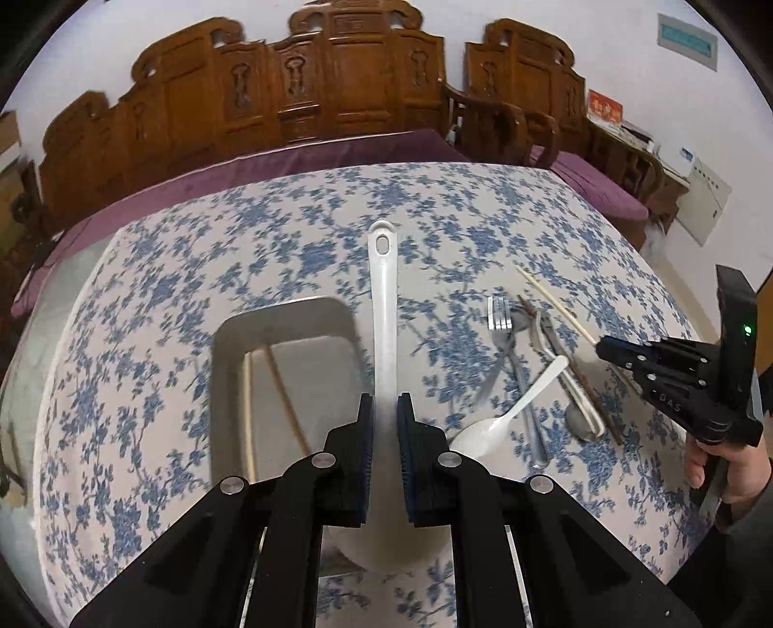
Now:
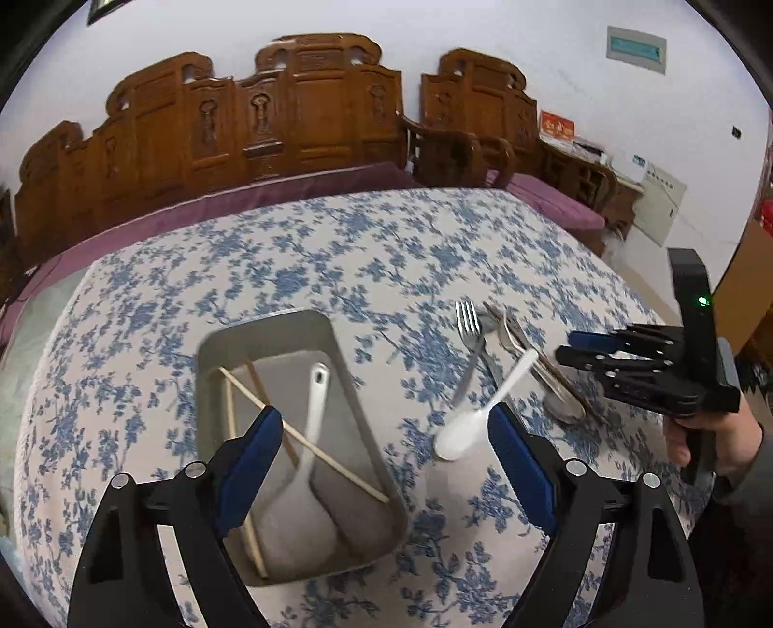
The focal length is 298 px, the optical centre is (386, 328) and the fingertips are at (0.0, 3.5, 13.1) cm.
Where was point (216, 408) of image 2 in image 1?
[232, 391]
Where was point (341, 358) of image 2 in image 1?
[362, 348]
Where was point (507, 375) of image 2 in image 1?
[533, 381]
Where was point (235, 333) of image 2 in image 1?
[253, 316]
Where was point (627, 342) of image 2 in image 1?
[660, 356]
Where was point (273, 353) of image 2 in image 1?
[292, 338]
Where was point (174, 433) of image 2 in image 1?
[190, 414]
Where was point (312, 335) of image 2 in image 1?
[332, 322]
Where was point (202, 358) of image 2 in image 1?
[220, 340]
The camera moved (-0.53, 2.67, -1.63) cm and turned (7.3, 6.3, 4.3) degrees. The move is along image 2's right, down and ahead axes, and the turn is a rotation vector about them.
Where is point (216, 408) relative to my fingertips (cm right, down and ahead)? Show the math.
In image 1: (232, 391)
Lens distortion: large, but it has little effect on this depth
Without the rotation = (232, 391) rotated by (-7.3, -6.3, -4.3) degrees = (188, 452)
Shift in y = 452 − 408 = 44 px
Pixels from centre = 452 − 328 = 124 px
Depth = (focal length × move down − pixels from centre × move ahead) ÷ shift = (298 × 2.67 − 124 × (-1.63)) ÷ 44 = (795.66 − (-202.12)) ÷ 44 = 997.78 ÷ 44 = 22.7 cm
Right of the camera ≈ -15.1 cm
Down from the camera ≈ 7.1 cm
From the fingertips = (right, down, depth) − fingertips = (-15.1, 7.1, 22.7) − (0.0, 3.5, 13.1) = (-15.1, 3.6, 9.6) cm
Is that point where the fingertips would close? no
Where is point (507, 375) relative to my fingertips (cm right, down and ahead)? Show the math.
In image 1: (533, 381)
Lens distortion: large, but it has little effect on this depth
Without the rotation = (533, 381) rotated by (-7.3, -6.3, -4.3) degrees = (502, 408)
Shift in y = 408 − 375 = 33 px
Pixels from centre = 408 − 328 = 80 px
Depth = (focal length × move down − pixels from centre × move ahead) ÷ shift = (298 × 2.67 − 80 × (-1.63)) ÷ 33 = (795.66 − (-130.4)) ÷ 33 = 926.06 ÷ 33 = 28.1 cm
Right of the camera ≈ 12.2 cm
Down from the camera ≈ 4.7 cm
From the fingertips = (right, down, depth) − fingertips = (12.2, 4.7, 28.1) − (0.0, 3.5, 13.1) = (12.2, 1.2, 15.0) cm
Is that point where the fingertips would close? no
